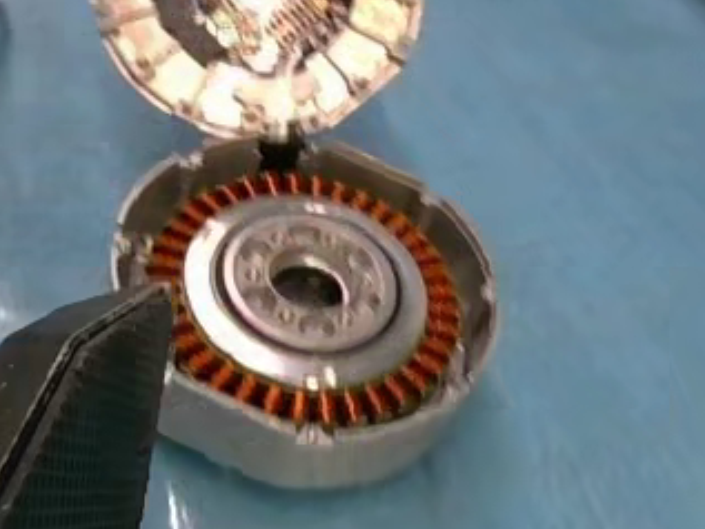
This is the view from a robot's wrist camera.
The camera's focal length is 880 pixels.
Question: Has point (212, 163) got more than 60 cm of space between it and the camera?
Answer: No

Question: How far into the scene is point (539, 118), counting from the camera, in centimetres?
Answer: About 34.7 cm

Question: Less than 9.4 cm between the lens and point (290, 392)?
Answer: No

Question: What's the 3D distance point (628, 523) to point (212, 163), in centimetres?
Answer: About 14.5 cm

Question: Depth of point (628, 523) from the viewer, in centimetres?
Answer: About 23.3 cm

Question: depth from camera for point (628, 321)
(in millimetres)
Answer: About 282 mm

